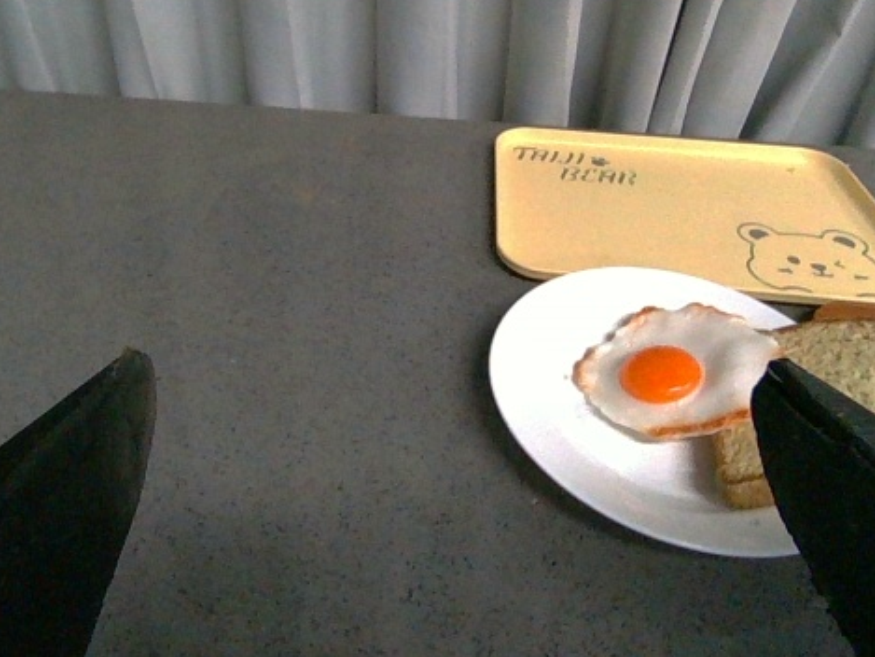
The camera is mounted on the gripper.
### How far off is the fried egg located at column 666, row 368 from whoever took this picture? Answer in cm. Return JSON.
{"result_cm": 41.0}

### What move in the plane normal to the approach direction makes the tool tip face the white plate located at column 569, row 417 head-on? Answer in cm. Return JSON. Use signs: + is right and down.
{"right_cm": 9.5, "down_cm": 22.8}

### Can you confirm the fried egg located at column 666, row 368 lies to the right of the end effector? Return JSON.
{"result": true}

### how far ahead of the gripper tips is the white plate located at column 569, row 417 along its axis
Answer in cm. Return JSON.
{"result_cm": 22.3}

